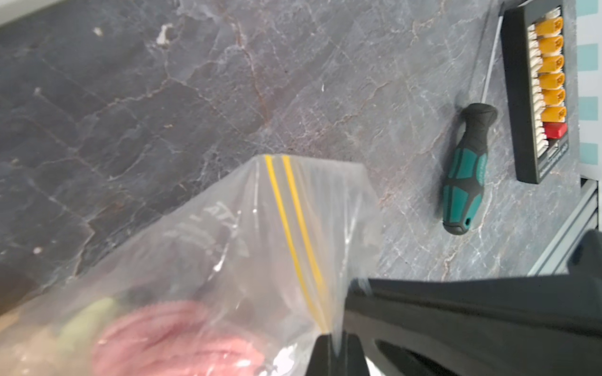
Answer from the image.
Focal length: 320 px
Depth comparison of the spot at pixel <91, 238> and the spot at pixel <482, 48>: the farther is the spot at pixel <482, 48>.
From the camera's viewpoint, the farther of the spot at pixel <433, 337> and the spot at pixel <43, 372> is the spot at pixel <43, 372>.
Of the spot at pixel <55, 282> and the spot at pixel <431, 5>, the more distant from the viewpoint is the spot at pixel <431, 5>.
